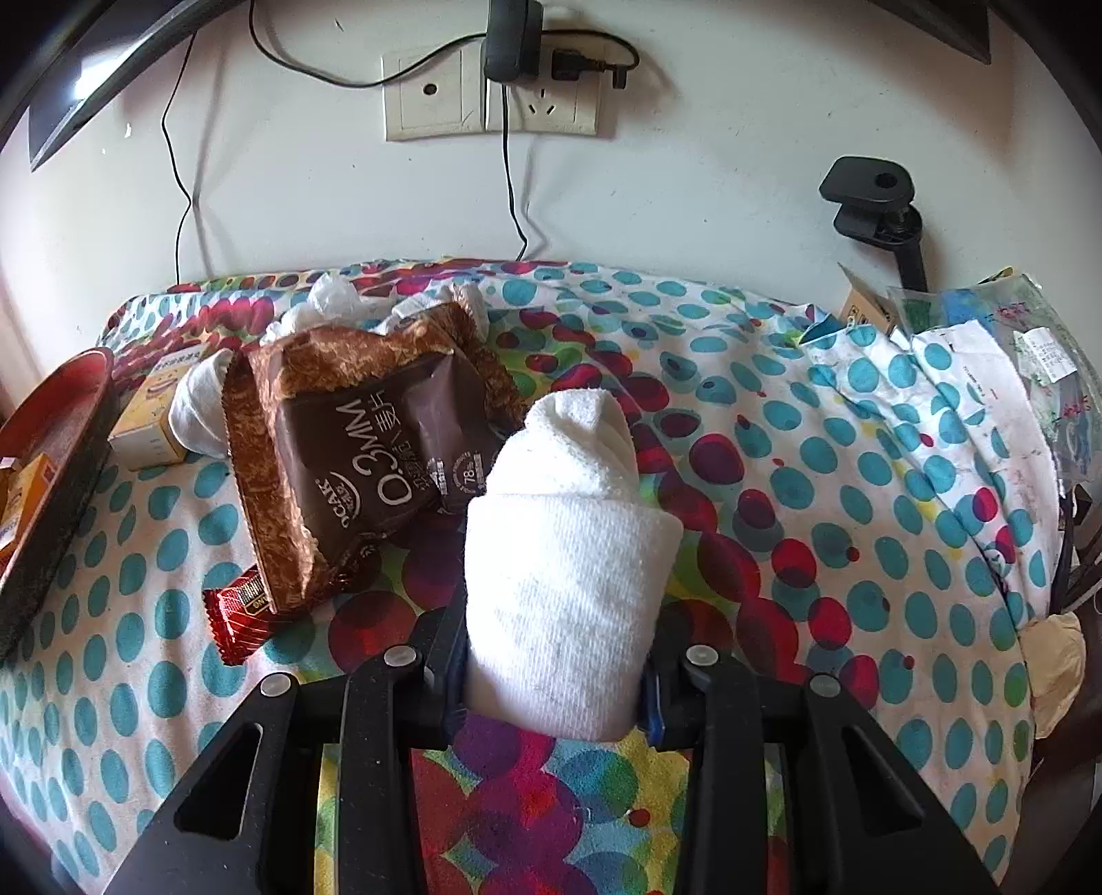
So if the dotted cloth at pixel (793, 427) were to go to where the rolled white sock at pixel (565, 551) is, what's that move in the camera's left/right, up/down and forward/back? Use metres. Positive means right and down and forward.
[-0.130, 0.038, -0.123]
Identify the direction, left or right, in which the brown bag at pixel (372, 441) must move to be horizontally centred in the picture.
right
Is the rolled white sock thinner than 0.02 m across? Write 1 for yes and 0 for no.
0
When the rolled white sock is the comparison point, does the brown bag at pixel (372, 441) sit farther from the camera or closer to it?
farther
